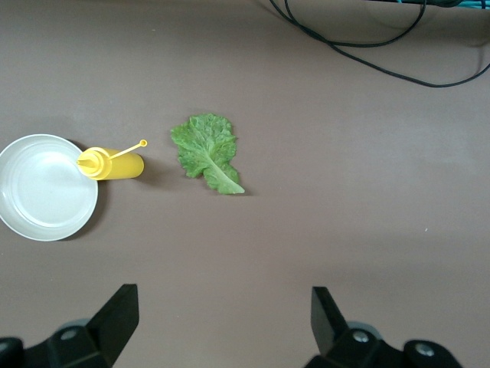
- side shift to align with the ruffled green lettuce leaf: Left: 6.0 cm.
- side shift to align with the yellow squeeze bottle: Left: 18.2 cm.
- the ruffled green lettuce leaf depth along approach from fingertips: 39.1 cm.
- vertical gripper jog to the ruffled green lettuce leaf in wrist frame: Up: 8.1 cm.
